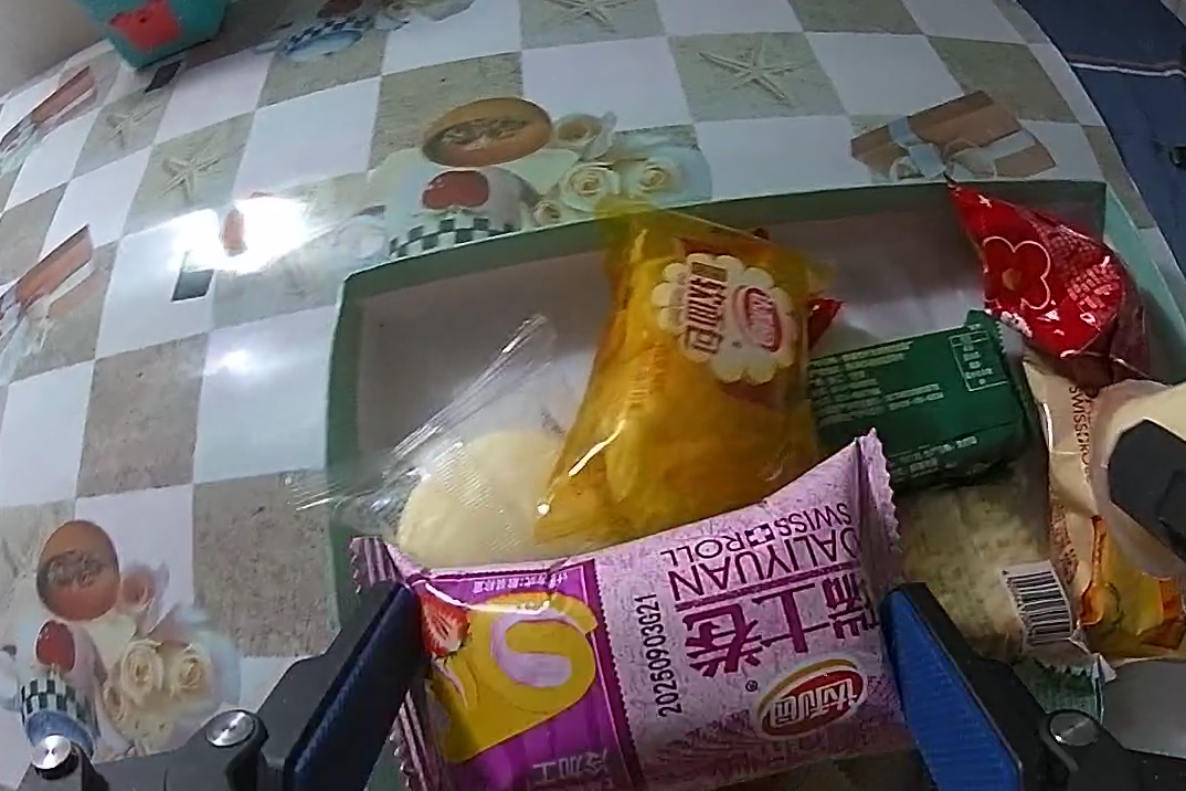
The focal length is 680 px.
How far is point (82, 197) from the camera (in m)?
0.25
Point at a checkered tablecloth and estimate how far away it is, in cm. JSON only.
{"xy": [205, 203], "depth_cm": 24.2}
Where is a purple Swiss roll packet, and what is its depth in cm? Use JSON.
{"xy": [647, 645], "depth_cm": 9.8}
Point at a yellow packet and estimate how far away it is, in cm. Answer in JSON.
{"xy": [702, 369], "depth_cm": 14.1}
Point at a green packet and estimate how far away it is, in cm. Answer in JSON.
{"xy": [912, 391], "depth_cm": 18.3}
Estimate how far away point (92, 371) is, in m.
0.21
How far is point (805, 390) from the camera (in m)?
0.15
